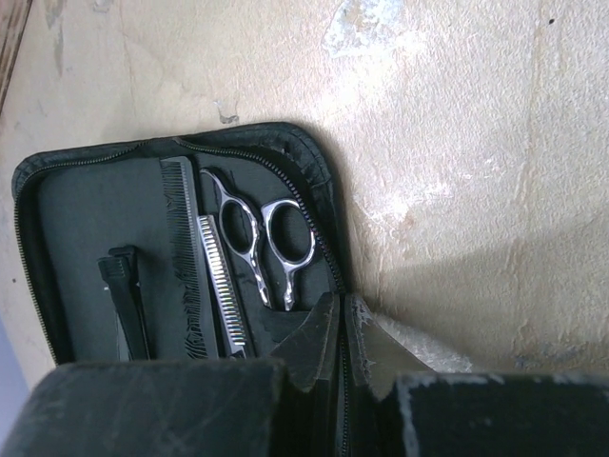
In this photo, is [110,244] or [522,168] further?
[110,244]

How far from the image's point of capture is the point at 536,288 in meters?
0.11

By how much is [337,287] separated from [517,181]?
2.89 inches

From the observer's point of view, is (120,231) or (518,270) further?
(120,231)

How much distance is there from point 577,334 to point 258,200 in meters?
0.12

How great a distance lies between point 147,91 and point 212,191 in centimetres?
7.7

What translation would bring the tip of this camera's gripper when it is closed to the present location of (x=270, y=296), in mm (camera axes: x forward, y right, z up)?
(30, -28, -1)

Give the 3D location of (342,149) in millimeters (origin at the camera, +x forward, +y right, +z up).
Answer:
(143, 13, 27)

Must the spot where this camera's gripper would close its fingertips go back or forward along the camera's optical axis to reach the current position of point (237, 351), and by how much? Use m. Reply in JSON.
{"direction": "forward", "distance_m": 0.046}

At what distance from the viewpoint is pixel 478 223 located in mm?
115

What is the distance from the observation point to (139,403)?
0.03 meters

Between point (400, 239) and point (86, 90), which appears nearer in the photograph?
point (400, 239)

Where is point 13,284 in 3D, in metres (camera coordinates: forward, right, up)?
(0.550, -0.359, -0.070)

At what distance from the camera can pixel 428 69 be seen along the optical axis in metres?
0.12

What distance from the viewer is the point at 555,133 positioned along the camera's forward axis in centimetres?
9.5

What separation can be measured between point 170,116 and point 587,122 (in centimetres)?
18.3

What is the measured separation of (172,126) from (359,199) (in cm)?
11.7

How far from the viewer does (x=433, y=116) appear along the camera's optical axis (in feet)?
0.38

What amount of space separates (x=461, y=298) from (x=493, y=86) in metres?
0.06

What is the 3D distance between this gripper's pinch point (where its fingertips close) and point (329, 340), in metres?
0.05

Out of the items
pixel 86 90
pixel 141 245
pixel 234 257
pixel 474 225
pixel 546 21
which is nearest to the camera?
pixel 546 21

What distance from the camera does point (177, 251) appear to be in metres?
0.21

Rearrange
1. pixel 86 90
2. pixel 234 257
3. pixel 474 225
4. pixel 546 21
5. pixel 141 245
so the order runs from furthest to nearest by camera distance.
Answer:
pixel 86 90, pixel 141 245, pixel 234 257, pixel 474 225, pixel 546 21

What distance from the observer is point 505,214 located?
0.11 metres

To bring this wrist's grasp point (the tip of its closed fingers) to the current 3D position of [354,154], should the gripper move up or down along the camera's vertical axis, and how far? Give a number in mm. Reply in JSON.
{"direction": "up", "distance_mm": 53}

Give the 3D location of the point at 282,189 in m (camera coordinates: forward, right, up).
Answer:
(0.161, -0.008, 0.015)

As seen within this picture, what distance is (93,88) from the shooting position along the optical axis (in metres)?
0.26
